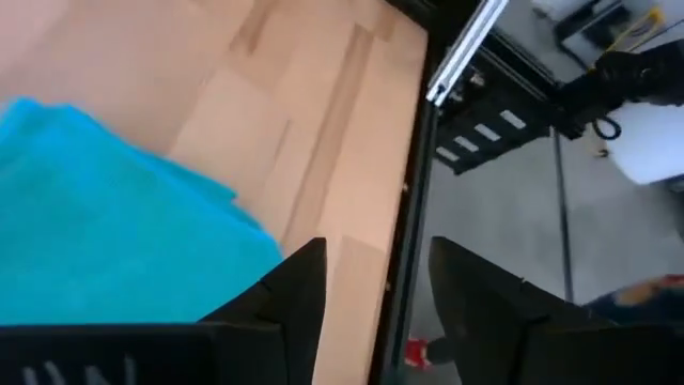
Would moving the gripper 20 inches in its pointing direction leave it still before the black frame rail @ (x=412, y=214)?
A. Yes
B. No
B
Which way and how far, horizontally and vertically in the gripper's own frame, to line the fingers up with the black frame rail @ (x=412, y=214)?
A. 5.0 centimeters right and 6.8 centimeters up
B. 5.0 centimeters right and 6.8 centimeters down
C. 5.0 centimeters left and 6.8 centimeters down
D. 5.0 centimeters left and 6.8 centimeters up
B
